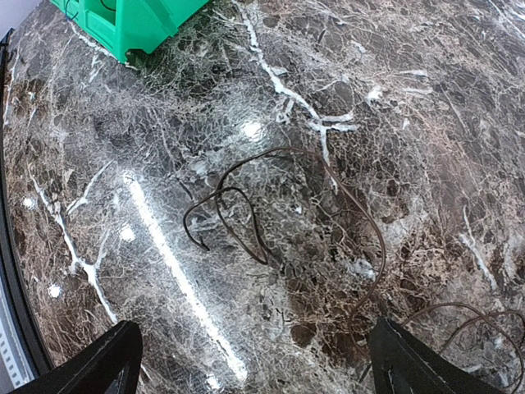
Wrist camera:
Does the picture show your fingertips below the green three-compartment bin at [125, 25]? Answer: Yes.
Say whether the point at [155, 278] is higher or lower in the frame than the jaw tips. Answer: The point at [155, 278] is higher in the frame.
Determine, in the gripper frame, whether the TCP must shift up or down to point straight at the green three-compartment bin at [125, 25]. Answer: Move the gripper up.
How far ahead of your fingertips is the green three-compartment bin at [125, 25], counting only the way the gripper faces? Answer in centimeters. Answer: I'd say 17 cm.
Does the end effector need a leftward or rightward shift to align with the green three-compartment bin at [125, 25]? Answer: The answer is left.
